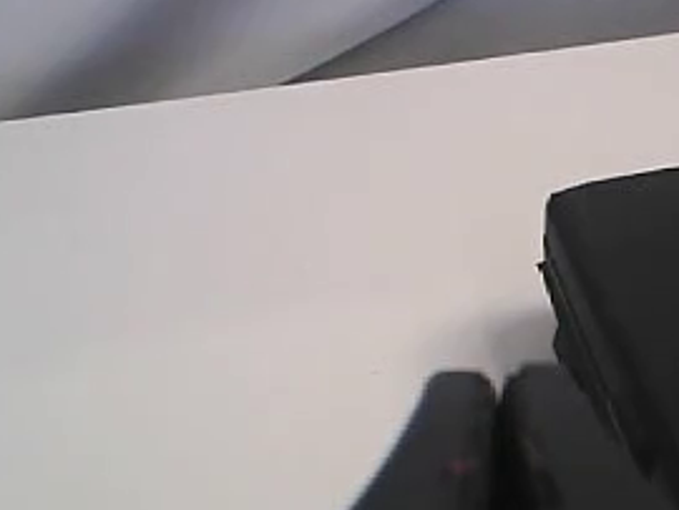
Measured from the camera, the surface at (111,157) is 65.9 centimeters away.
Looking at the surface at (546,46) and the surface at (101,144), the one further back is the surface at (546,46).
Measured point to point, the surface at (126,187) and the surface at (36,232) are 5.0 centimeters apart.
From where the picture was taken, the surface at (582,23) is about 99.7 centimeters away.
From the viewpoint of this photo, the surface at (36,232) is 59.9 centimeters away.
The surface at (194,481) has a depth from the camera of 43.3 centimeters.
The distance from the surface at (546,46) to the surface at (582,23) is 3.5 centimeters.
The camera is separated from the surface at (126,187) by 62.5 centimeters.
